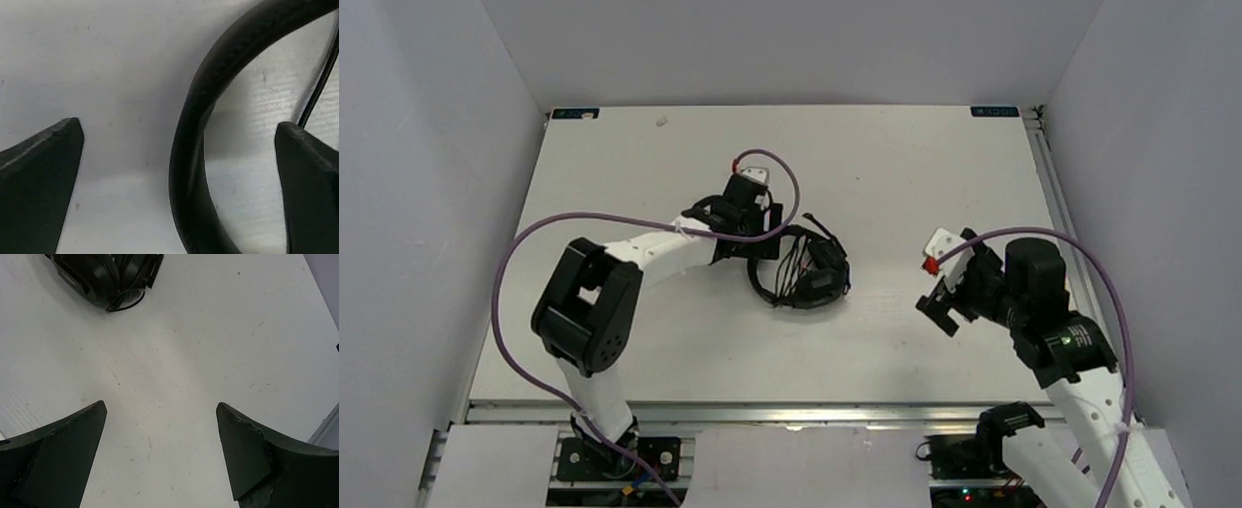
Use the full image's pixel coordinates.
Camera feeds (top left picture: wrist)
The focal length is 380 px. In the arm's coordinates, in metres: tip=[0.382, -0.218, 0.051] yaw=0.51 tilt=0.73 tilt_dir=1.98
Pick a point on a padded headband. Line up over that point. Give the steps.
Padded headband: pixel (203, 102)
Where the gripper would land: (177, 129)
Gap right in the picture ≈ 0.009 m
Gap up in the picture ≈ 0.011 m
Picture right, in the arm's axes = (cos(yaw), sin(yaw)) = (cos(0.51), sin(0.51)) = (0.873, 0.488)
Picture up, in the arm's axes = (-sin(yaw), cos(yaw)) = (-0.488, 0.873)
Move = gap right * picture right + gap up * picture up = 0.009 * (0.873, 0.488) + 0.011 * (-0.488, 0.873) = (0.002, 0.014) m
Goal = tip + move = (0.382, -0.218) + (0.002, 0.014) = (0.384, -0.204) m
Length of the move = sqrt(0.002^2 + 0.014^2) = 0.014 m
Lined up before the move (within 0.02 m)? 0.014 < 0.02, so yes
